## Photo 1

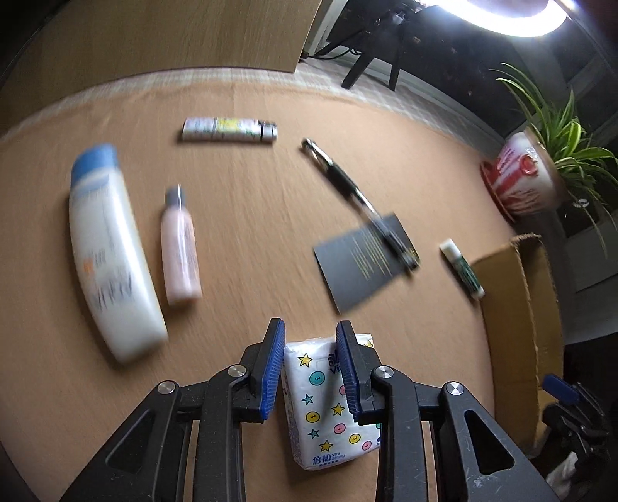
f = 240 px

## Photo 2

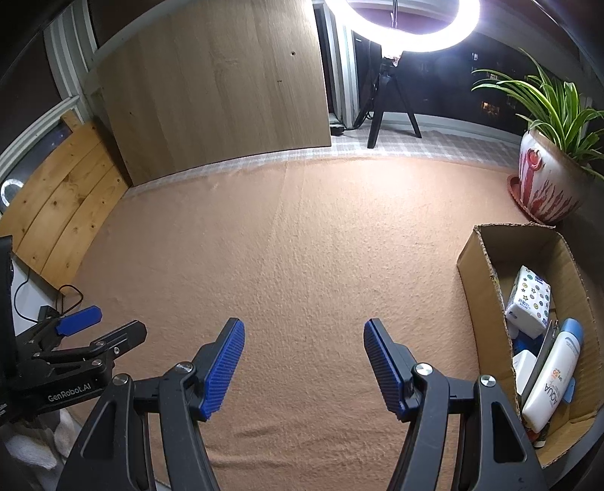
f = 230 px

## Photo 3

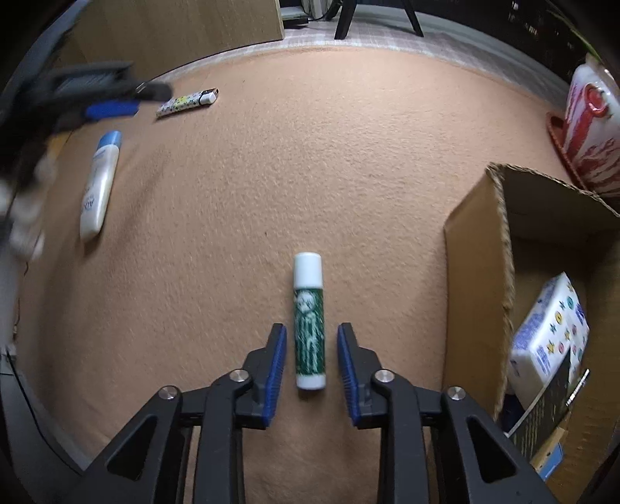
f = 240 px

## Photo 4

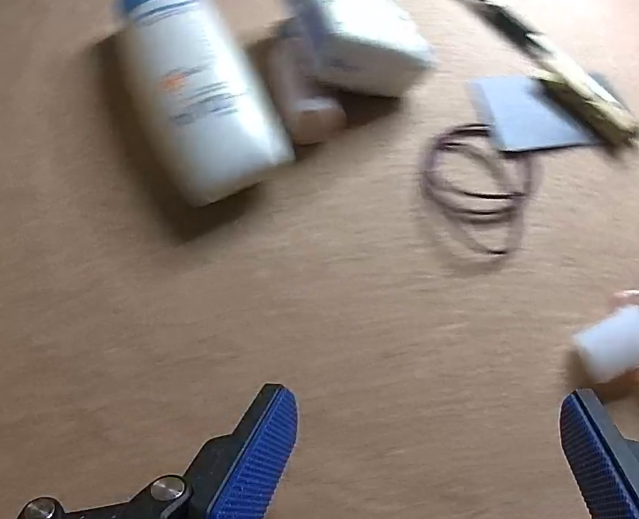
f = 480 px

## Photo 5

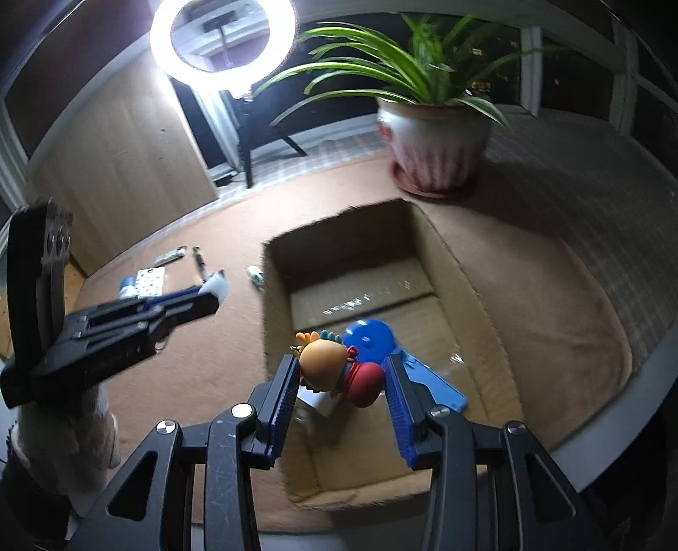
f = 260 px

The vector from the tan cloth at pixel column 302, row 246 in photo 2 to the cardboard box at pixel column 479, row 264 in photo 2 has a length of 21 cm.
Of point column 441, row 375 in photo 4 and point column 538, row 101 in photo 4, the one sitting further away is point column 538, row 101 in photo 4.
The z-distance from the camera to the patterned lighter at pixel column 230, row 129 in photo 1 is 16 cm.
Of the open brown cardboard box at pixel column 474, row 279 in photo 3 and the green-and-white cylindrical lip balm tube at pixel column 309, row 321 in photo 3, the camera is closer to the open brown cardboard box.
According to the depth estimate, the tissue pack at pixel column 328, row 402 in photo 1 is 11 cm from the camera.
